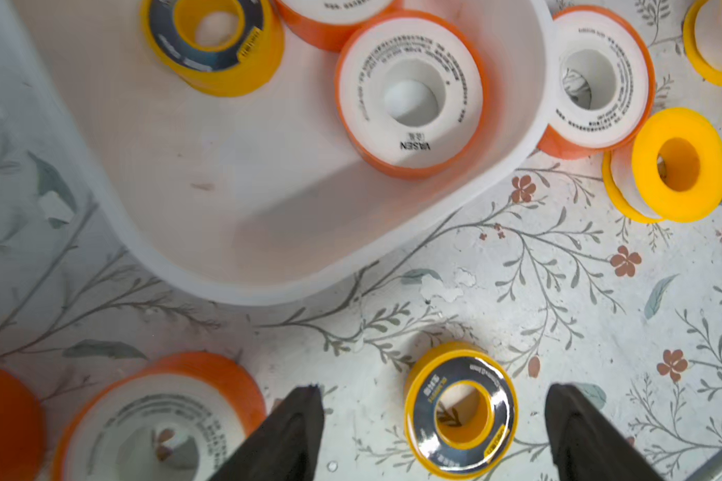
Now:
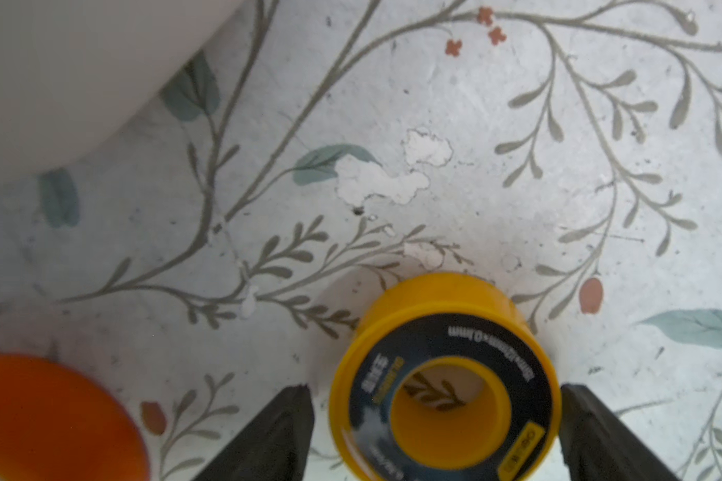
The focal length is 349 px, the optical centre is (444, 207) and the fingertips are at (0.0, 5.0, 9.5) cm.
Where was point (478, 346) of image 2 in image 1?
[483, 377]
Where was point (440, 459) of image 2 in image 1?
[455, 442]
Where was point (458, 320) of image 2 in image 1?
[475, 361]
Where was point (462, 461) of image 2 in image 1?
[466, 444]
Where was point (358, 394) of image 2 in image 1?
[421, 396]
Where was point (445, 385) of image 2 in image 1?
[454, 412]
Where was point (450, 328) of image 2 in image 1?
[470, 365]
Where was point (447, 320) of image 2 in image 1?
[469, 360]
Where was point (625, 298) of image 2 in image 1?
[550, 370]
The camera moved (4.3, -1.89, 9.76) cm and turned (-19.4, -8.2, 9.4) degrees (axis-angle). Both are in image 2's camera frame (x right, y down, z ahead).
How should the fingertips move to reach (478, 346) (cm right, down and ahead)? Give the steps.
Match in image 1: (483, 377)
Lens distortion: small, but non-square pixels can throw off triangulation
Depth by eye: about 8.2 cm
Right of the camera: about 0.8 cm
Down from the camera: about 3.1 cm
From the fingertips = (right, down, depth) - fingertips = (0.8, 3.1, 8.2) - (0.0, 5.0, 9.5) = (0.8, -1.9, -1.3) cm
Is that point where the fingertips would close? no
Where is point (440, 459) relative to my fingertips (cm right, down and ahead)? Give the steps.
Match in image 1: (455, 442)
Lens distortion: small
With the camera's turn undone = (455, 442) rotated by (19.4, 8.2, -9.4) degrees = (525, 293)
Parallax in y = 293 - 459 = -166 px
Pixels from centre = 293 - 207 = 86 px
Depth = (focal length * move down - pixels from centre * move ahead) / parallax = (349 * (-1.89) - 86 * 9.76) / (-166) = (-659.61 - 839.36) / (-166) = -1498.97 / (-166) = 9.0 cm
Right of the camera: about -0.1 cm
Down from the camera: about 6.1 cm
From the fingertips = (right, down, depth) - fingertips = (-0.1, 6.1, 9.0) - (0.0, 5.0, 9.5) = (-0.1, 1.1, -0.5) cm
Is that point where the fingertips would close? yes
